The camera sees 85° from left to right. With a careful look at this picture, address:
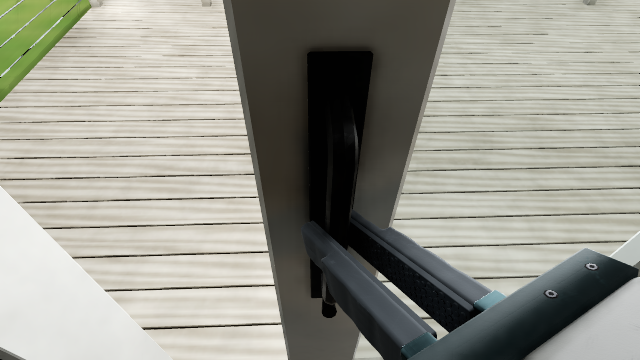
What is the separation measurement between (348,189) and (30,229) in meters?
0.498

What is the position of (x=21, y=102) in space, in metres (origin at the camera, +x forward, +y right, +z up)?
(2.012, -1.703, 0.442)

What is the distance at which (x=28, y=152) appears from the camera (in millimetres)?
1737

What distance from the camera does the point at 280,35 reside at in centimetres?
18.0

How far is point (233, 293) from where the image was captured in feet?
4.143

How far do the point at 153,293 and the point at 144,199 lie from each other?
46.7cm

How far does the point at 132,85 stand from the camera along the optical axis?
2.142 meters

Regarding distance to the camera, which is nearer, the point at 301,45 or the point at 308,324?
the point at 301,45

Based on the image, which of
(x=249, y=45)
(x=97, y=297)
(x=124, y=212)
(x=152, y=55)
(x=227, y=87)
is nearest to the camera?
(x=249, y=45)

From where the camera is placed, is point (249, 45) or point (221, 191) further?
point (221, 191)

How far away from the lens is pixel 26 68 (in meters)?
2.294

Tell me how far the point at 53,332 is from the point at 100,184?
1265 mm

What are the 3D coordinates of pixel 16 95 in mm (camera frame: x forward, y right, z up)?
(2057, -1771, 493)

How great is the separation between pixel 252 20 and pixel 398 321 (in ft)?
0.508

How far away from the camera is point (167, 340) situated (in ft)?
3.780

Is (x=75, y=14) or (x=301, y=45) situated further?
(x=75, y=14)

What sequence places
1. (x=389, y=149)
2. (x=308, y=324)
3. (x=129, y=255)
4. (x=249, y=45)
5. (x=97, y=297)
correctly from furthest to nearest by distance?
(x=129, y=255), (x=97, y=297), (x=308, y=324), (x=389, y=149), (x=249, y=45)

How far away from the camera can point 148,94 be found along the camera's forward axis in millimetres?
2081

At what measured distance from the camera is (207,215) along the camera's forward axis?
149.3cm

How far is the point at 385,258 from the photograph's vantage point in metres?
0.200

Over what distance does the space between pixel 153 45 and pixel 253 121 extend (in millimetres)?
2686

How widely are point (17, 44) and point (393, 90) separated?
10.845ft

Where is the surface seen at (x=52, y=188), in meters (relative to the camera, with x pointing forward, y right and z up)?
(1.583, -1.201, -0.038)
